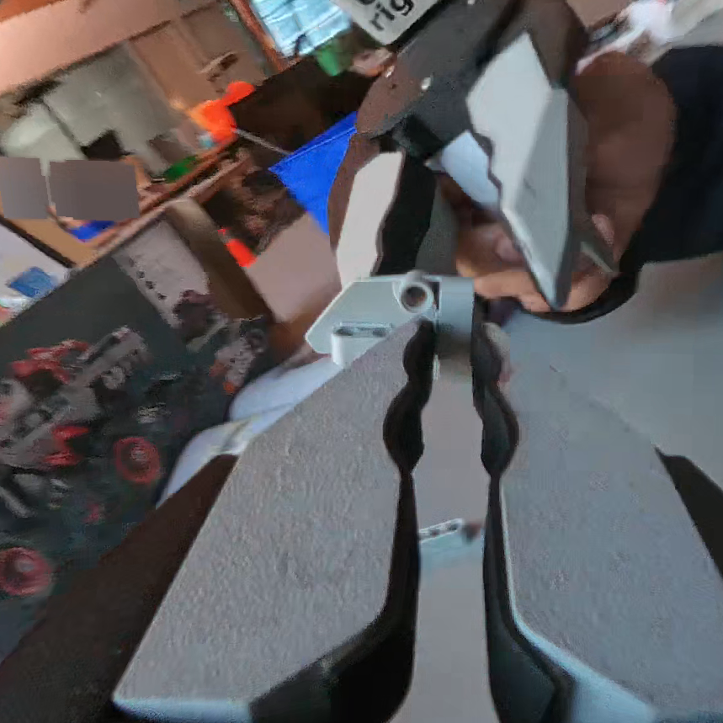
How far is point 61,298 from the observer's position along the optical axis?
0.418 meters

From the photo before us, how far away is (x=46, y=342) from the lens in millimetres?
404

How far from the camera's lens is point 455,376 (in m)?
0.143

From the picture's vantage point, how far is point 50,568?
1.222ft

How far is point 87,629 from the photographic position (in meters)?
0.075

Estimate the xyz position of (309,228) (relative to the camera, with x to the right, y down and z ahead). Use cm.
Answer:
(-6.5, -18.5, 98.8)

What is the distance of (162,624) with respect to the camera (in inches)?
2.93

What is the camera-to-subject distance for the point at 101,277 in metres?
0.441

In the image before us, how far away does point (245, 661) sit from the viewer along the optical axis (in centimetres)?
6.9

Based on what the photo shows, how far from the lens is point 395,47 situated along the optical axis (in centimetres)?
26.8
